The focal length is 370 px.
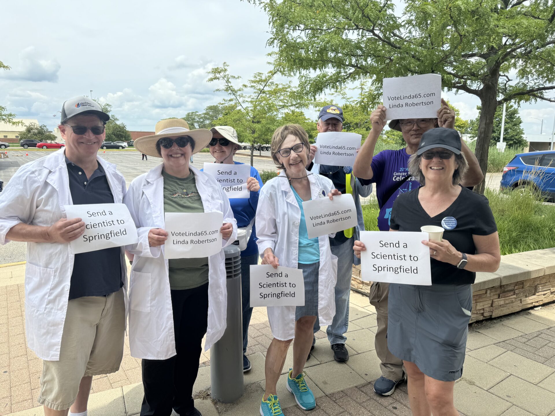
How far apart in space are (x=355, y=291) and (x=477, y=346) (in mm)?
1916

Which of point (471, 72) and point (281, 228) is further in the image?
point (471, 72)

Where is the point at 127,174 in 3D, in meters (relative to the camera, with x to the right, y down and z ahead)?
(-9.45, -2.10, 23.55)

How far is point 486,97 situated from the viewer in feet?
22.2

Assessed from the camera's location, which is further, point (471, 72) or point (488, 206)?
point (471, 72)

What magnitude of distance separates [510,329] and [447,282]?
318cm

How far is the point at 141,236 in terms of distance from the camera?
7.88 ft

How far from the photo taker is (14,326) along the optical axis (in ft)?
14.7

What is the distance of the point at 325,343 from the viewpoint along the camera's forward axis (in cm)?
413

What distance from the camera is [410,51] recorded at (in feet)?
18.3

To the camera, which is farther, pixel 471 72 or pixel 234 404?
pixel 471 72

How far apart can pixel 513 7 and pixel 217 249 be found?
5917 millimetres

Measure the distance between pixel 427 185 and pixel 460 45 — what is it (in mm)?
4151

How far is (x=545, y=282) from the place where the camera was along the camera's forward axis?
5121mm

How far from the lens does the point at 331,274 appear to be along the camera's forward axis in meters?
2.86

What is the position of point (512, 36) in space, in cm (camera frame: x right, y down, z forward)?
(330, -241, 524)

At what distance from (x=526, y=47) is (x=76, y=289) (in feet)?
21.8

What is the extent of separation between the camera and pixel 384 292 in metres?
3.27

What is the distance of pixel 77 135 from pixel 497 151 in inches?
1069

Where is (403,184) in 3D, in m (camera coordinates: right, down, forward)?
(1.01, -0.19, 2.99)

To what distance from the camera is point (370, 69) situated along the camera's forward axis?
6234 millimetres

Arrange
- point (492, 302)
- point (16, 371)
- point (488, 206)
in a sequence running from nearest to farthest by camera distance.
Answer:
point (488, 206), point (16, 371), point (492, 302)

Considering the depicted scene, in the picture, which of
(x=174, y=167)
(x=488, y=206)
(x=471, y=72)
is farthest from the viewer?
(x=471, y=72)
